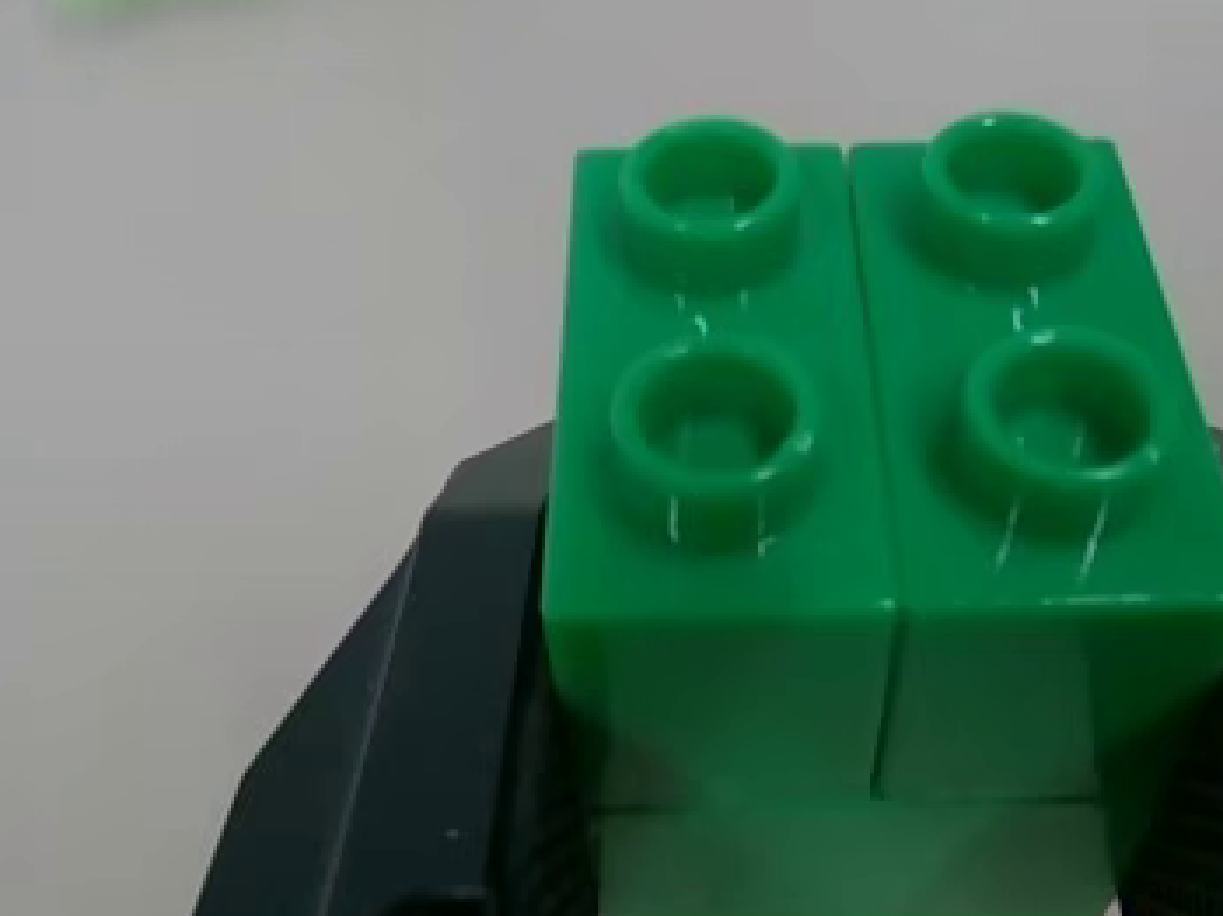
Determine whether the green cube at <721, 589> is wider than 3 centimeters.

No

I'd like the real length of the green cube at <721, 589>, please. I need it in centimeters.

3.7 centimeters

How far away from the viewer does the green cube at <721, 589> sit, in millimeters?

64 millimeters

